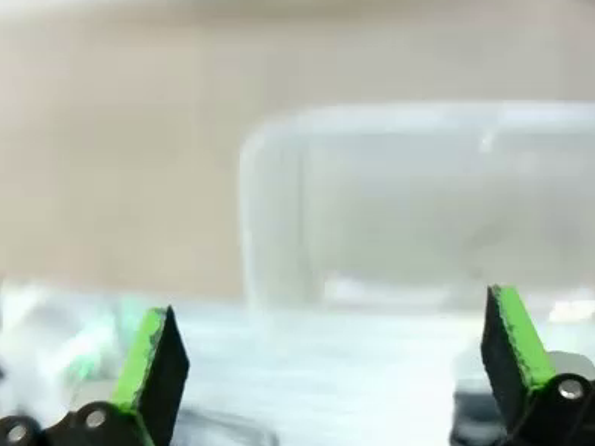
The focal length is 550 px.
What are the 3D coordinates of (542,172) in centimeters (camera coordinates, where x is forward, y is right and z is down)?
(43.0, 20.6, -4.1)

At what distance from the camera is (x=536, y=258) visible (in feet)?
1.469

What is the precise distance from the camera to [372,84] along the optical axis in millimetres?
456

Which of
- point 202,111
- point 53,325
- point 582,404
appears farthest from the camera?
point 53,325

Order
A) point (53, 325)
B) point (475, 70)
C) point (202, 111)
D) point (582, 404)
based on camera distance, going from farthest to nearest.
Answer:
1. point (53, 325)
2. point (202, 111)
3. point (475, 70)
4. point (582, 404)

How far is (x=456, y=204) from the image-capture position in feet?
1.504

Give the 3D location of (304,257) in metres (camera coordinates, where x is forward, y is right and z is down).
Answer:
(0.513, 0.006, 0.032)

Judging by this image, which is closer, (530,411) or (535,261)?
(530,411)

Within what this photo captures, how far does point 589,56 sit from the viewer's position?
0.395m

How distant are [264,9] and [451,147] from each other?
20.6 cm

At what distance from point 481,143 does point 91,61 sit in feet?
1.299

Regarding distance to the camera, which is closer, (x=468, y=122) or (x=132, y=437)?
(x=132, y=437)

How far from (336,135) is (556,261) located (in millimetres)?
224

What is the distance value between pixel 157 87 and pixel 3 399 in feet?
1.528

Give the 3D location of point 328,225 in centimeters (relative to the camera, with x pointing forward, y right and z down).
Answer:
(49.7, 2.8, 0.2)

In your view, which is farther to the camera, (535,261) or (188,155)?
(188,155)

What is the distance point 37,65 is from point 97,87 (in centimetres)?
9.4

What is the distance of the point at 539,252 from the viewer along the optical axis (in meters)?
0.445

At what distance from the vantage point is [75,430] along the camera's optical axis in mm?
96

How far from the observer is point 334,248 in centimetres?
50.1

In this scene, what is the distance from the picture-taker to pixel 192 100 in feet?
1.668

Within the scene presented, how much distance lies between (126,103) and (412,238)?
31.0cm

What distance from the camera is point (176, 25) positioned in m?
0.495
